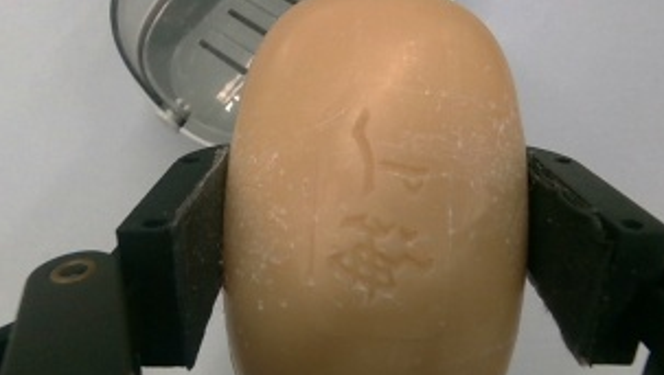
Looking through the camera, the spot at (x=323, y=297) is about 3.1 inches away.
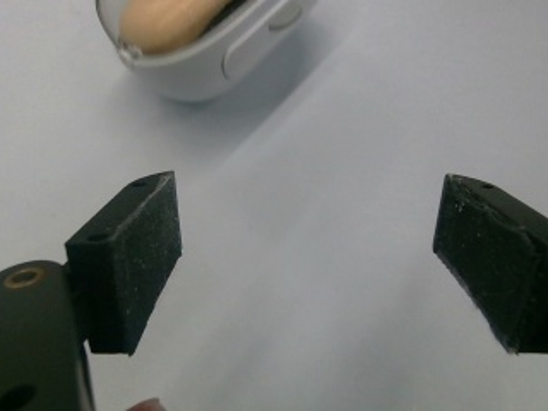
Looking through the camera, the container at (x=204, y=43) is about 6.6 inches away.
